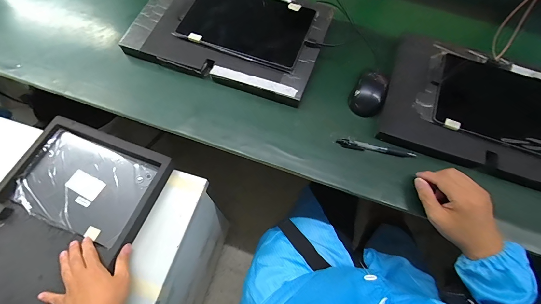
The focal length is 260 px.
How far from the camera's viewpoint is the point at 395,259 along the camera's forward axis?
58.3 centimetres

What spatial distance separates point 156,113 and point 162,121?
23 mm

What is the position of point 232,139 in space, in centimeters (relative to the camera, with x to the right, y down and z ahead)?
(-7.0, -2.3, 47.8)

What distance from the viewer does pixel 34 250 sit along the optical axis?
0.49 metres

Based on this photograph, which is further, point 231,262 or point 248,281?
point 231,262

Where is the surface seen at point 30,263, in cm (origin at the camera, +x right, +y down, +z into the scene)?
(-44.5, 20.7, 48.4)

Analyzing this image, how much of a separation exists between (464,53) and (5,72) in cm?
92.0

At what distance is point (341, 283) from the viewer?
15.82 inches

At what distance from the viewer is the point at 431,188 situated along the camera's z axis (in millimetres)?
415

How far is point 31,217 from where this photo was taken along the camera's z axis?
50.5 centimetres

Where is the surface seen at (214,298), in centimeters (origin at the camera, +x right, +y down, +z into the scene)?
(-21.2, 54.8, 97.7)

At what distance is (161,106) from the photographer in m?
0.51

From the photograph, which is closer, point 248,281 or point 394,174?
point 394,174

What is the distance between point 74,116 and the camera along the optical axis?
86.9 cm

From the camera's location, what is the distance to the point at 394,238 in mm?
712

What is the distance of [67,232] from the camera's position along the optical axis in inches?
19.76

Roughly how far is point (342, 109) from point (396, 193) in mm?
185

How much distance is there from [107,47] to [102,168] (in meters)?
0.26

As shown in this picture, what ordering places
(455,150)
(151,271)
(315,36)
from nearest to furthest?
(455,150)
(151,271)
(315,36)

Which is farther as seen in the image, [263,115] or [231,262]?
[231,262]

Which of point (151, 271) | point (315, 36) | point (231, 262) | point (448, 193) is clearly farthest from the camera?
point (231, 262)

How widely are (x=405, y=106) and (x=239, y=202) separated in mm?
772

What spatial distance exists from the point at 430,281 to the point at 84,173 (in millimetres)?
794
